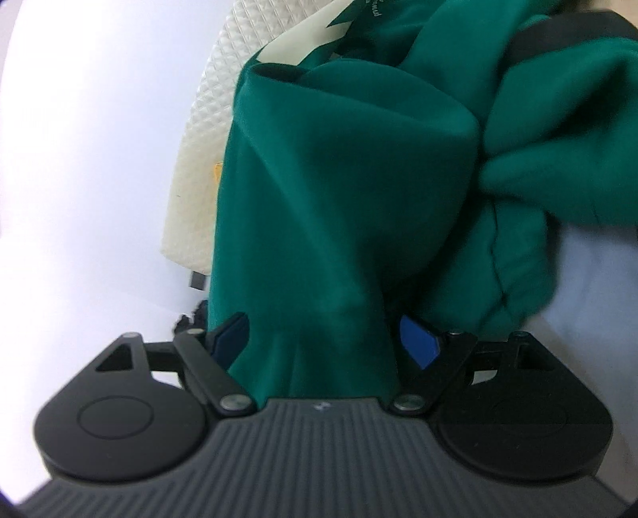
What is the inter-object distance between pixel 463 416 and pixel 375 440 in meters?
0.019

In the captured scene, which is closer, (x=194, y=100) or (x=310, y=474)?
(x=310, y=474)

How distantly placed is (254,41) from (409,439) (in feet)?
3.872

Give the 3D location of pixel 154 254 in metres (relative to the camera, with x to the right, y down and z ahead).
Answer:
(-0.918, 0.046, 1.391)

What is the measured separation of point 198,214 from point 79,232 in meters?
0.840

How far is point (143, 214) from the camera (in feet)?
4.165

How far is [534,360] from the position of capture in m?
0.068

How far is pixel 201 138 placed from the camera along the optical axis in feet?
3.464

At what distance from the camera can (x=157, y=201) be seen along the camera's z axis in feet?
4.080

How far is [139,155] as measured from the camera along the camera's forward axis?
111.9cm

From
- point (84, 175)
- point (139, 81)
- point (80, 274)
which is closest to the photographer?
point (139, 81)

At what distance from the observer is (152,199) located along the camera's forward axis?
1.236 metres

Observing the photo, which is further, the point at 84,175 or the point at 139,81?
the point at 84,175

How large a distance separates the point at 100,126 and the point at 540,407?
158.8 centimetres

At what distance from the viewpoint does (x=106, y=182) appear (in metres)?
1.153

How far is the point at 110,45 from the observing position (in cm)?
81.0

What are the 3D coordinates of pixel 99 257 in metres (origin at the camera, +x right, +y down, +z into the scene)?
(-1.305, 0.069, 1.339)

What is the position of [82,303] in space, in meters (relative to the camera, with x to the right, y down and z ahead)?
(-1.477, 0.349, 1.312)

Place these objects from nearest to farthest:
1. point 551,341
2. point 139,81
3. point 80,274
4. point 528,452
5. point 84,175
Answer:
point 528,452 < point 551,341 < point 139,81 < point 84,175 < point 80,274

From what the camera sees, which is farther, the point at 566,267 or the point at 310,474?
the point at 566,267

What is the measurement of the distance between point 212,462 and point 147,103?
1390 mm

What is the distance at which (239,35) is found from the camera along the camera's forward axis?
2.810 feet

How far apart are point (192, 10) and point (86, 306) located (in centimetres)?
167.9
